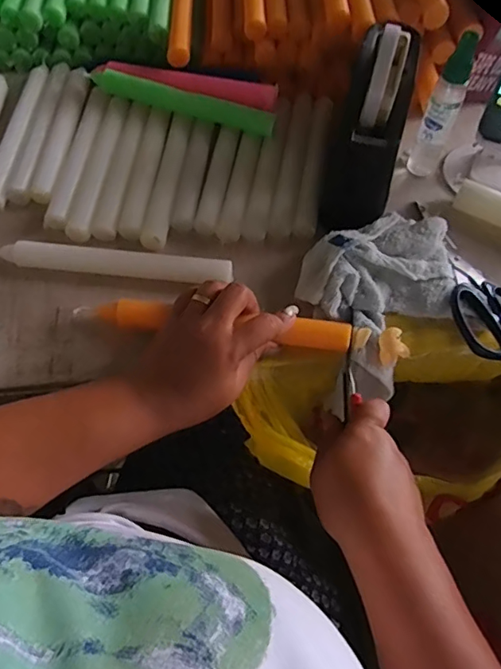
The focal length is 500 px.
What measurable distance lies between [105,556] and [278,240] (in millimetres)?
308

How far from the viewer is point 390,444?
1.189 ft

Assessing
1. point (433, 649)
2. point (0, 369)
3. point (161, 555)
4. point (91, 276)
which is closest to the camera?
point (161, 555)

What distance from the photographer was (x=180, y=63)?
21.10 inches

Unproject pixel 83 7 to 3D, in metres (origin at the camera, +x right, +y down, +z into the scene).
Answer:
(-0.187, -0.367, 0.565)

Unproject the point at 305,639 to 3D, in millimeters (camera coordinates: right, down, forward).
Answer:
(24, 135, 222)

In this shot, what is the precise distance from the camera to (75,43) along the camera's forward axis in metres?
0.576

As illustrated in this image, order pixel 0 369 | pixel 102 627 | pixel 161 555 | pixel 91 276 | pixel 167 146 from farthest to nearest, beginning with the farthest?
1. pixel 167 146
2. pixel 91 276
3. pixel 0 369
4. pixel 161 555
5. pixel 102 627

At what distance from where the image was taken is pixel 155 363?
1.208 ft

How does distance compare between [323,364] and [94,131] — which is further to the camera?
[94,131]

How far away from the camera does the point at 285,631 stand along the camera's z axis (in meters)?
0.219

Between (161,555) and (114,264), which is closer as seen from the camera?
(161,555)

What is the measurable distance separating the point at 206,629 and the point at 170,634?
0.047 ft

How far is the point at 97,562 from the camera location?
24.2 cm

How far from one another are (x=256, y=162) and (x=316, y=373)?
0.227 metres

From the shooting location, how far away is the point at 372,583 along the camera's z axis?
11.90 inches

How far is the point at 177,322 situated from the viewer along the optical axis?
374 mm

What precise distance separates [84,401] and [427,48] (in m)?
0.489

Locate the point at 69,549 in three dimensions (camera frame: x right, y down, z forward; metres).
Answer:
(-0.090, 0.107, 0.250)

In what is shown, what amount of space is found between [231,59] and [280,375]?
0.365 m

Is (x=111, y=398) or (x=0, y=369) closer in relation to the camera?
(x=111, y=398)

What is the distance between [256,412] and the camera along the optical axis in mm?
425

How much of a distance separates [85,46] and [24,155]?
0.614 ft
